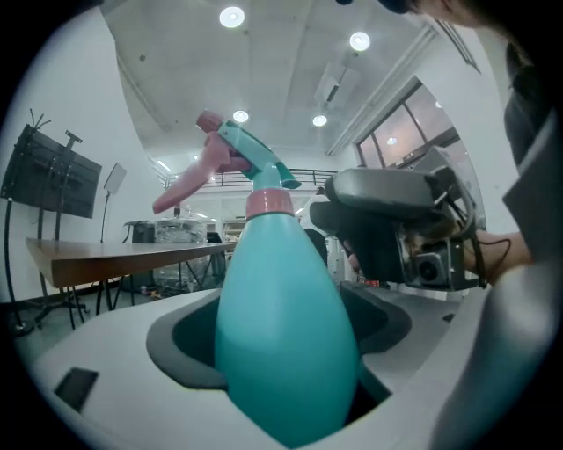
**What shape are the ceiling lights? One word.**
Round

**camera to pixel (294,301) distance pls
Report lengths in cm.**
Somewhere near 5 cm.

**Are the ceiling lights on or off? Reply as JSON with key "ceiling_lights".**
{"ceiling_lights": "on"}

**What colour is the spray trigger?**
The spray trigger is pink.

**Tell me the distance from the viewpoint to pixel (375,240). Report lengths in cm.**
It's about 10 cm away.

**Tell me how far into the scene the bottle near (281,326) sits, measured from the camera. Report lengths in cm.**
4 cm, roughly.

